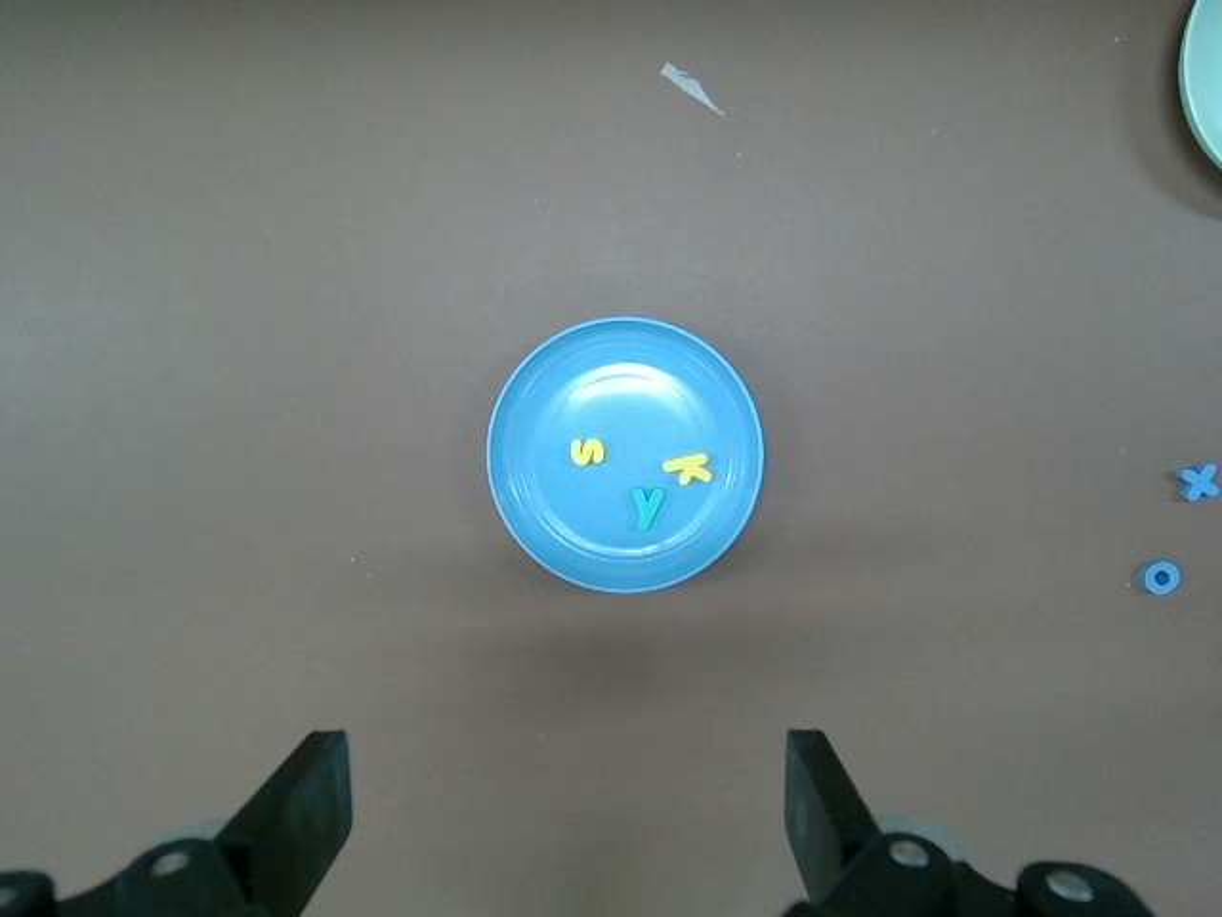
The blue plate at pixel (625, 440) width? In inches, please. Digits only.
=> 7.7
